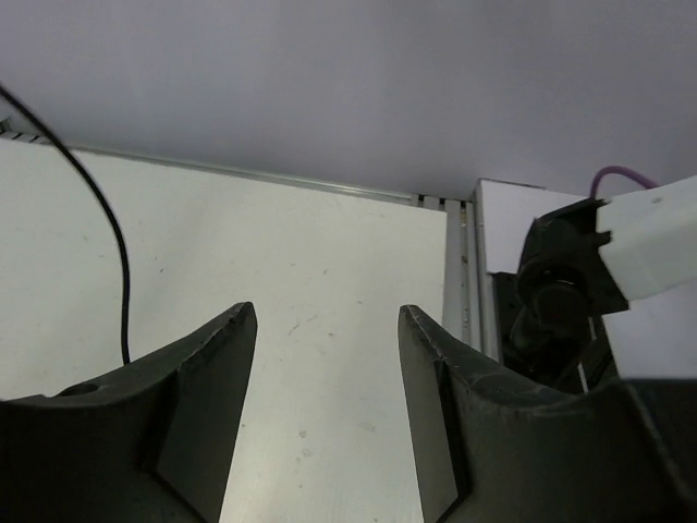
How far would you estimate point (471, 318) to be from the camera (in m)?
0.459

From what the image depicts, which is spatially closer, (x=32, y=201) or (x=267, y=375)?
(x=267, y=375)

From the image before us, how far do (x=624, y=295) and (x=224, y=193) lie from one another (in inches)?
17.95

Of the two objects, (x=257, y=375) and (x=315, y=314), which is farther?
(x=315, y=314)

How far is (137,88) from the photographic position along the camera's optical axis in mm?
606

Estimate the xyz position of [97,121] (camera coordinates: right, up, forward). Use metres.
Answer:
(-0.377, 0.224, 0.658)

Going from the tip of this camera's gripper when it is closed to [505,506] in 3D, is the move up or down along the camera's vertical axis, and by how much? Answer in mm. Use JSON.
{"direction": "down", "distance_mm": 18}

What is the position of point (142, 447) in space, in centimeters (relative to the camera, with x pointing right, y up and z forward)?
(-3.2, -3.0, 6.9)

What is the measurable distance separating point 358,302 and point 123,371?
360 mm

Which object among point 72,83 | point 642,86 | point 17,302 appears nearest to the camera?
point 17,302

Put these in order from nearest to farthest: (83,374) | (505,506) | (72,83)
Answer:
(505,506) → (83,374) → (72,83)

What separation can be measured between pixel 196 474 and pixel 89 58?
2.231 feet

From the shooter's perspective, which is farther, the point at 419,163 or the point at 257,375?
the point at 419,163

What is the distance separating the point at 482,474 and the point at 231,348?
0.078 meters

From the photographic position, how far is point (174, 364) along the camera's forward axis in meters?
0.090

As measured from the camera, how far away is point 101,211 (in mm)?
521

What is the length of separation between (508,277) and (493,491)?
1.455ft

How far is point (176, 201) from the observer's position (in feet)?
1.793

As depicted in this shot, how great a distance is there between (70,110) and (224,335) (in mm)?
714

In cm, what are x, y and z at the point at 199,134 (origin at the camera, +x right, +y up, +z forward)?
(-20.9, 19.4, 63.3)

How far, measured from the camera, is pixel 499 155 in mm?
586

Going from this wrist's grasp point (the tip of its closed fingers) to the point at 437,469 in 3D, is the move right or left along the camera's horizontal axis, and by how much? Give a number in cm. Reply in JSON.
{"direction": "right", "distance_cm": 2.6}

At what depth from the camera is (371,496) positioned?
309 millimetres

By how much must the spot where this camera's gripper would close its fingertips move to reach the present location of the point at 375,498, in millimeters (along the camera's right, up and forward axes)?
(31, -152, 158)

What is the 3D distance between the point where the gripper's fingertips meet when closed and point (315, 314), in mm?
281

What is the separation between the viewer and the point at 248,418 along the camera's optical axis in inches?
13.59

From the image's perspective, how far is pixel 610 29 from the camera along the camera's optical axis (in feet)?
1.520
